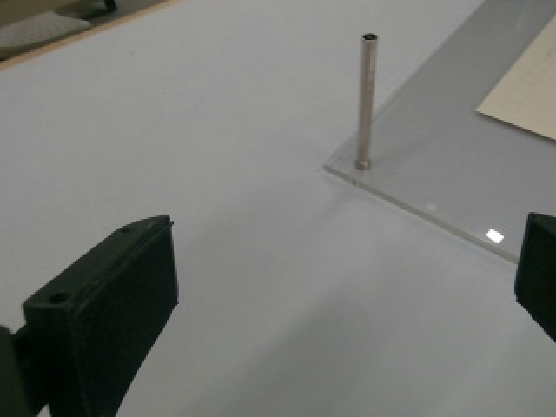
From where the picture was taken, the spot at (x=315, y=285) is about 16.0 cm away.
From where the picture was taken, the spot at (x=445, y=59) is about 25.5 cm away.
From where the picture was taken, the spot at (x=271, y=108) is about 24.5 cm away.
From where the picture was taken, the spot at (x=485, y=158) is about 19.1 cm away.
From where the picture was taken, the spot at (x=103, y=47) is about 33.5 cm away.
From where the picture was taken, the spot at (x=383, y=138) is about 21.2 cm away.
